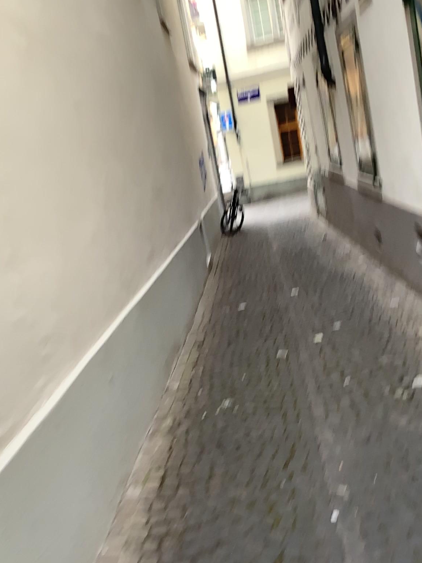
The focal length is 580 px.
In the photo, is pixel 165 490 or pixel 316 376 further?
pixel 316 376

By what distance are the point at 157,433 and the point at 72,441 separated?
1111 millimetres

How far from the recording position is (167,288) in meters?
4.69

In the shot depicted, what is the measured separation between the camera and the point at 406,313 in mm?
4753

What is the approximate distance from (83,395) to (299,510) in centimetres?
106

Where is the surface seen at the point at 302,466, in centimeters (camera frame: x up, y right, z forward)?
(-90, 44, 282)

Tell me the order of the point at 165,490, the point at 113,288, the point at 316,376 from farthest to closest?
the point at 316,376, the point at 113,288, the point at 165,490

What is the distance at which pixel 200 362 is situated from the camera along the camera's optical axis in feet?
15.0

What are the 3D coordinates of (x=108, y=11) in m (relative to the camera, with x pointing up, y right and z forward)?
(2.09, -0.80, 4.57)

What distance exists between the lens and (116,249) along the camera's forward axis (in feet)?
11.9

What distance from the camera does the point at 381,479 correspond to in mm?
2569

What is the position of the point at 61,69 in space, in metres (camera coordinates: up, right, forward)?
(1.11, -0.78, 3.08)

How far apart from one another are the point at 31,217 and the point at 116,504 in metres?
1.36

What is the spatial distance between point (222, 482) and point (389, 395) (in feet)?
3.89

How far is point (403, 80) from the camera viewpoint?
4.43 meters

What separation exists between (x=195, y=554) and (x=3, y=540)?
2.83 ft

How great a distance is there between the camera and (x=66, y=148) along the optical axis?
118 inches

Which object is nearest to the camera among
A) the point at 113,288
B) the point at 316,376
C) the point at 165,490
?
the point at 165,490

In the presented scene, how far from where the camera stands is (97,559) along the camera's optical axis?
2321mm

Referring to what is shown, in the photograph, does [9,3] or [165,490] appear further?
[165,490]

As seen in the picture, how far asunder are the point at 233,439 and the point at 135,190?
209cm

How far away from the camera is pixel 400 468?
8.60ft
